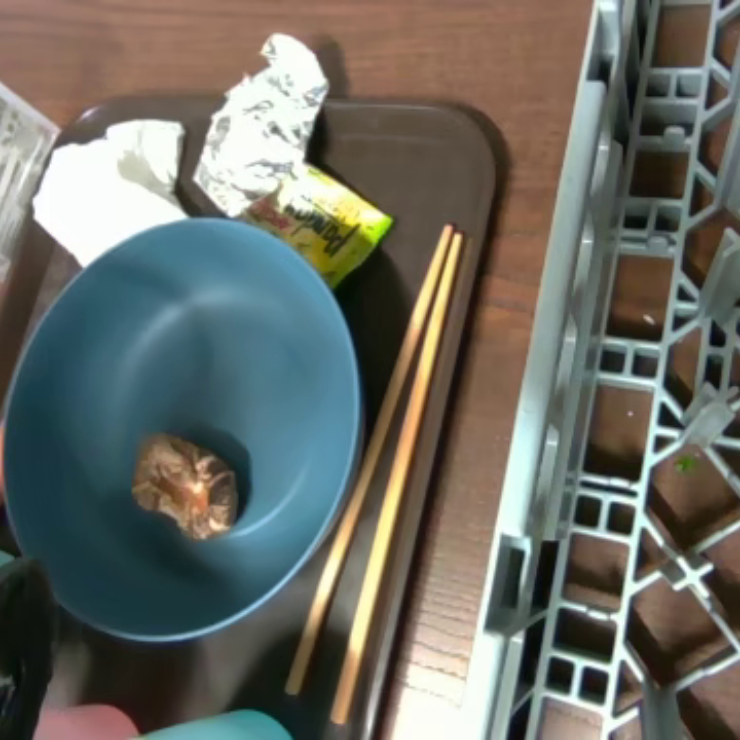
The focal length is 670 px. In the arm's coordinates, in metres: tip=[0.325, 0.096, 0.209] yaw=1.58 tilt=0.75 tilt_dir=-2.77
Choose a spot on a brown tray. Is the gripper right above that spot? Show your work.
Brown tray: pixel (408, 151)
Where the gripper would land: (543, 572)
Error right in the image: about -0.069 m
Error up in the image: about 0.216 m
Image right, in the arm's axes = (cos(yaw), sin(yaw)) = (cos(1.58), sin(1.58)) = (-0.009, 1.000)
Image up, in the arm's axes = (-sin(yaw), cos(yaw)) = (-1.000, -0.009)
Move = error right * image right + error up * image up = -0.069 * (-0.009, 1.000) + 0.216 * (-1.000, -0.009) = (-0.215, -0.071) m
Target = tip + move = (0.325, 0.096) + (-0.215, -0.071) = (0.110, 0.025) m
Distance to move = sqrt((-0.215)^2 + (-0.071)^2) = 0.226 m
Lined up (within 0.02 m)? 0.226 >= 0.02, so no
